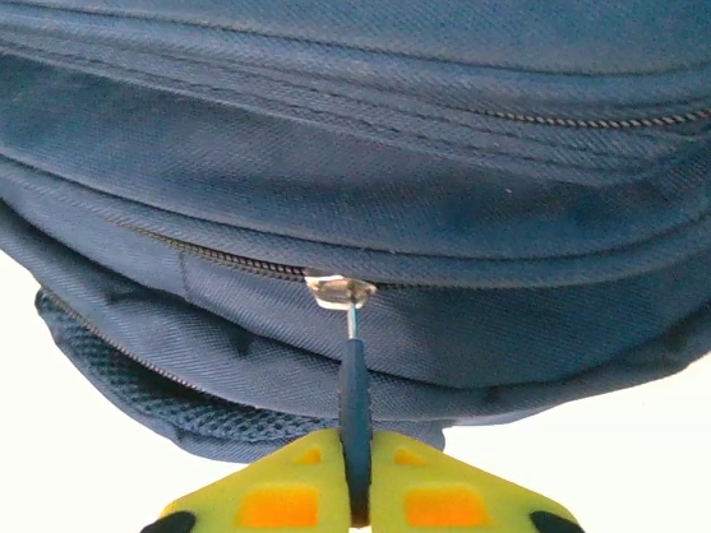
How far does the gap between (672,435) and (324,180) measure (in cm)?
14.7

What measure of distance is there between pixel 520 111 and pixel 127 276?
10.3 cm

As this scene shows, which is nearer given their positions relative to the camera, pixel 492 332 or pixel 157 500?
pixel 492 332

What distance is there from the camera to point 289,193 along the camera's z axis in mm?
97

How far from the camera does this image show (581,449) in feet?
0.555

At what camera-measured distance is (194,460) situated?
0.682 ft

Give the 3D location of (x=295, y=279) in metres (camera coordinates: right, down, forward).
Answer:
(-0.012, 0.003, 0.104)

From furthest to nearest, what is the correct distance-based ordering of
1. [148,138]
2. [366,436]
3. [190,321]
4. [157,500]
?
[157,500] → [190,321] → [148,138] → [366,436]

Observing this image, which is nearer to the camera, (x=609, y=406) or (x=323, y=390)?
(x=323, y=390)

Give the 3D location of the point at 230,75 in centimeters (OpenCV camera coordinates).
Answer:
(-2.3, -3.5, 9.2)

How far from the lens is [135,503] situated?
0.213m

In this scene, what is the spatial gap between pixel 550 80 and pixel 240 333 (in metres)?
0.087

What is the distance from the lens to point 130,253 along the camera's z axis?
0.401ft

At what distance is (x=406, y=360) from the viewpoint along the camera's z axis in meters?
0.113

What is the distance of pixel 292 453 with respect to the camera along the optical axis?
0.263 feet

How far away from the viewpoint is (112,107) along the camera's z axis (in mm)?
107

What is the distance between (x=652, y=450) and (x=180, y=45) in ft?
0.592

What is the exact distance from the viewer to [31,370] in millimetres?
236

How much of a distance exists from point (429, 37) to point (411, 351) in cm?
6.4

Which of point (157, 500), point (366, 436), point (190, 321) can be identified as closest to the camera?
point (366, 436)

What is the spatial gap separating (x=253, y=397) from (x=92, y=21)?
0.088 metres

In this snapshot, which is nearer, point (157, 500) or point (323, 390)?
point (323, 390)

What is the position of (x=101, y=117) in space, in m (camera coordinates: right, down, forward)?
(-0.055, -0.032, 0.107)
